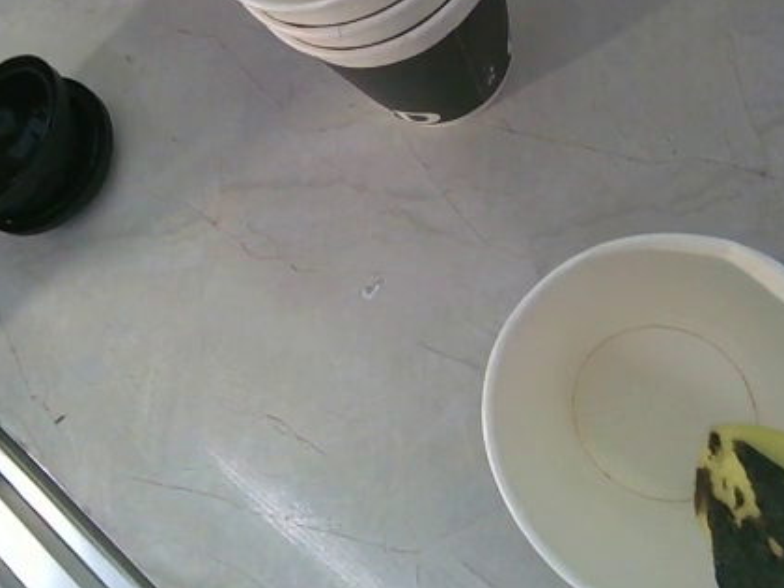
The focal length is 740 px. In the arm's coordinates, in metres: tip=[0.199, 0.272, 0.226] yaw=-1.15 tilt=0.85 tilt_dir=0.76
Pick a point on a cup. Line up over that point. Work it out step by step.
Cup: pixel (663, 392)
Where the gripper would land: (479, 452)
Error right in the image ≈ 0.050 m
Error up in the image ≈ 0.018 m
Image right, in the arm's axes = (cos(yaw), sin(yaw)) = (cos(-1.15), sin(-1.15)) = (0.408, -0.913)
Image up, in the arm's axes = (-sin(yaw), cos(yaw)) = (0.913, 0.408)
Move = error right × image right + error up × image up = 0.050 × (0.408, -0.913) + 0.018 × (0.913, 0.408) = (0.037, -0.038) m
Goal = tip + move = (0.199, 0.272) + (0.037, -0.038) = (0.236, 0.234) m
Length of the move = √(0.037² + (-0.038)²) = 0.053 m
Lined up before moving (within 0.02 m)? 0.053 ≥ 0.02, so no
